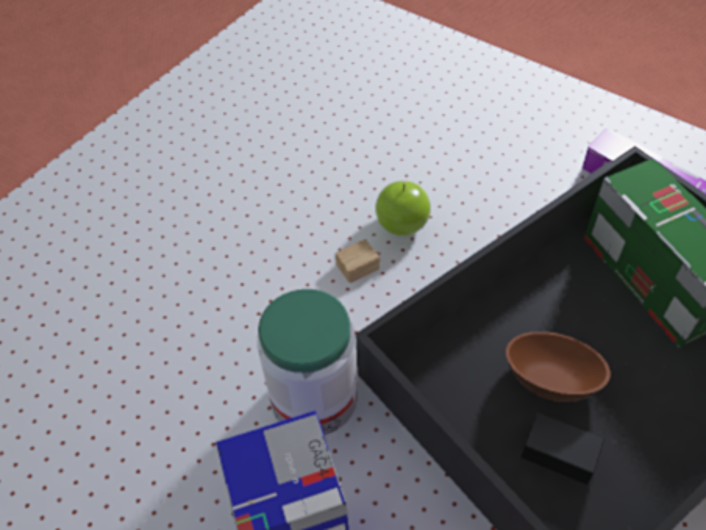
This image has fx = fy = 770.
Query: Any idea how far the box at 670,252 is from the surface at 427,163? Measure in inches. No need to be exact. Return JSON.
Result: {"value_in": 13}
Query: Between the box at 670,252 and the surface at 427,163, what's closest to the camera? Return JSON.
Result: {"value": "box at 670,252"}
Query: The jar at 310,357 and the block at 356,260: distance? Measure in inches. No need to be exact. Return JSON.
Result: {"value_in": 9}
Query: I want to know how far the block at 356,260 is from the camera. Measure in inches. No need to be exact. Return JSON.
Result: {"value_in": 33}
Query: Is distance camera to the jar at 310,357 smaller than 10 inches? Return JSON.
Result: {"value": false}
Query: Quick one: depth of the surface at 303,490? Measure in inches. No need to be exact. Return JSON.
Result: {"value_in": 20}
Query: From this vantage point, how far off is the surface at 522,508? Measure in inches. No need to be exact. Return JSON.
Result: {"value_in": 24}
